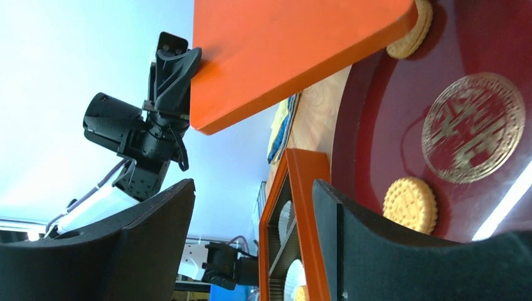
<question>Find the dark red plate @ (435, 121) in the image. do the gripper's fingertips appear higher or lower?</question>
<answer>lower</answer>
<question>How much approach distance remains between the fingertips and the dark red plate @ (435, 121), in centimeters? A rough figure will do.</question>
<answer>6 cm</answer>
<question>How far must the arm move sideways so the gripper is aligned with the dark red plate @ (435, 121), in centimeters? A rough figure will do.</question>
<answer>13 cm right</answer>
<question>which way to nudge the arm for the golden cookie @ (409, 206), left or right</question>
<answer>right</answer>
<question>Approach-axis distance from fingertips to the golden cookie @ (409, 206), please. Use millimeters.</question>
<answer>13 mm</answer>
